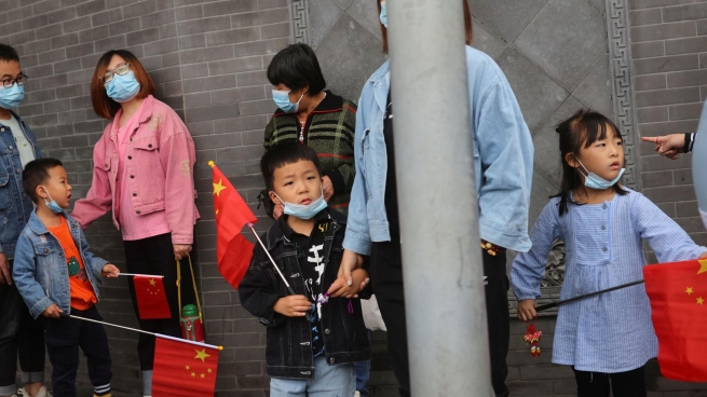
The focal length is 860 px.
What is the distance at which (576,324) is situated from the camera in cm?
387

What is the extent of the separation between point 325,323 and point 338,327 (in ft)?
0.19

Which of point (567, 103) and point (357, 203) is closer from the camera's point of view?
point (357, 203)

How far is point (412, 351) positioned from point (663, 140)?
6.37 feet

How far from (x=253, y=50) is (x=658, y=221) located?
9.06 ft

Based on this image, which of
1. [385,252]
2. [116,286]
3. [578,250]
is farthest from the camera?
[116,286]

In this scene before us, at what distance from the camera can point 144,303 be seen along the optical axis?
5.33m

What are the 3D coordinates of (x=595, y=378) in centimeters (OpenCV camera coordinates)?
(107, 79, 381)

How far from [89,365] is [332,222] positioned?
8.28 feet

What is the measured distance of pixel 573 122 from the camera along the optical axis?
3909mm

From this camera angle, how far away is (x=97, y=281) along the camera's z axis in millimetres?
5938

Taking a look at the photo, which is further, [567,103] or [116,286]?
[116,286]

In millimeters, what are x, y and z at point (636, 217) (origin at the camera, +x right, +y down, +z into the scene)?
(1242, 83, 3788)

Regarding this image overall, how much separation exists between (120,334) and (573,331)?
11.4ft

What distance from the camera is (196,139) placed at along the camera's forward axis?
5554 millimetres

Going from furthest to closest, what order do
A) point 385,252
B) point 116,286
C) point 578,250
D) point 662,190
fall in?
point 116,286 > point 662,190 > point 578,250 > point 385,252

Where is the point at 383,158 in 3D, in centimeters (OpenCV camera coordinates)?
(11, -15, 320)

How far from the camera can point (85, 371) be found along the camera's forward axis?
642 cm

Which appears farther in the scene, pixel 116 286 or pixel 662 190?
pixel 116 286

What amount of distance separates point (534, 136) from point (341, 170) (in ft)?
3.90

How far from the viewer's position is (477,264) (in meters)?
2.30

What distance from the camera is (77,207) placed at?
18.2 feet

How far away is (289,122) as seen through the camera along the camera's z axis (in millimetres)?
4971
